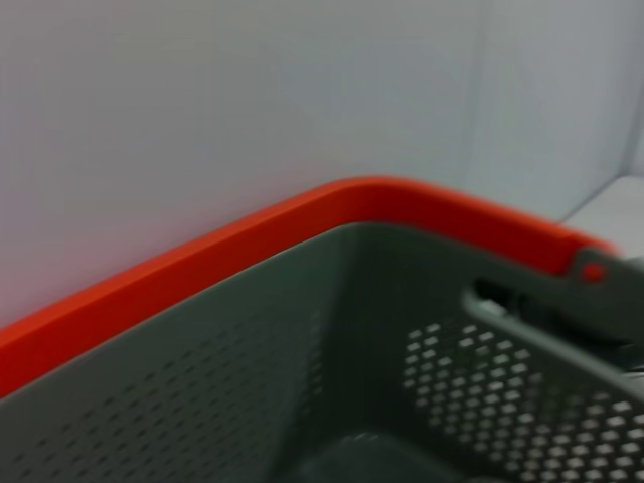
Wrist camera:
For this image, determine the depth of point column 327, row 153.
13.0 in
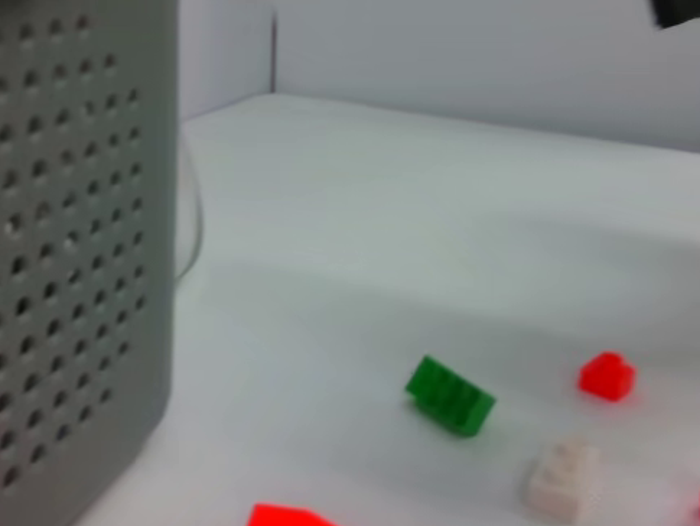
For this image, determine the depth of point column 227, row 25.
29.7 in
